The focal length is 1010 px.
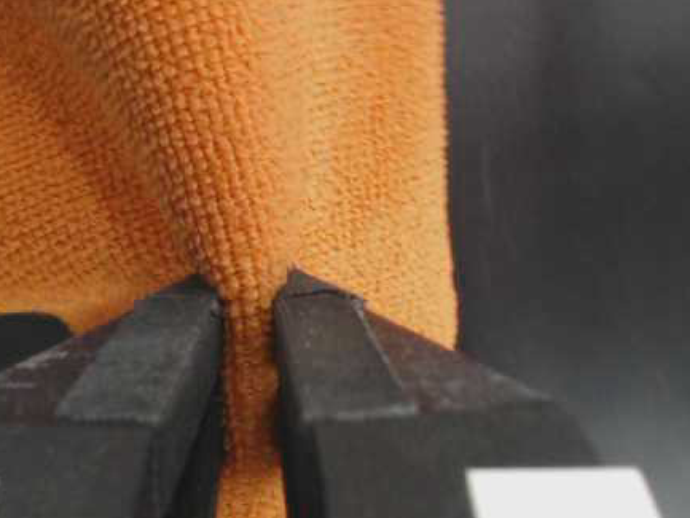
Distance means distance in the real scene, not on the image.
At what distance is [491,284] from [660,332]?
0.191 ft

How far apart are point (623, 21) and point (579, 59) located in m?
0.019

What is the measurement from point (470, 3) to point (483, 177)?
0.188 feet

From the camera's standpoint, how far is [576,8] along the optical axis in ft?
1.105

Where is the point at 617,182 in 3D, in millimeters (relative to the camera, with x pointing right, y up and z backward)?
(90, 25, -343)

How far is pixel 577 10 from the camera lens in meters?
0.337

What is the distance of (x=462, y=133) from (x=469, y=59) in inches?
0.95

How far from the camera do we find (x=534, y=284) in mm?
346

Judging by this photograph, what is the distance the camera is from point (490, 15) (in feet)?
1.105

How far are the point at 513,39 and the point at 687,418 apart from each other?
139mm

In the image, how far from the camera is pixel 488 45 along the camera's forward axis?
1.109 ft

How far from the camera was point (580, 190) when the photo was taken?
0.343m

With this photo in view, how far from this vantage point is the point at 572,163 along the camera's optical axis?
1.123 ft

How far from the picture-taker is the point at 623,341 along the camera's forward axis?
347 millimetres

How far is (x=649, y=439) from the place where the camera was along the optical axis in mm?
348

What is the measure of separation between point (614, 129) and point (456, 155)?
5.2 cm

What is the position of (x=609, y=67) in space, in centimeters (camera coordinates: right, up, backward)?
(8.7, 6.3, -33.9)

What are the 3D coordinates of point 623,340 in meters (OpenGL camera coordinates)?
(0.093, -0.027, -0.347)
